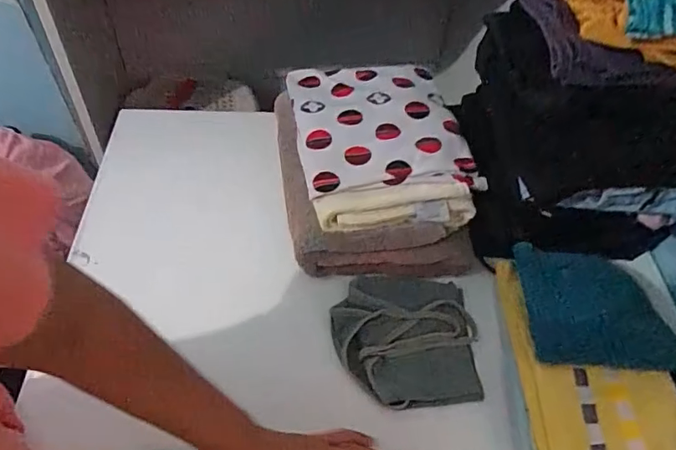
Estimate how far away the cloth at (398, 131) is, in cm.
68.1
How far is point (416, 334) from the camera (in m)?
0.61
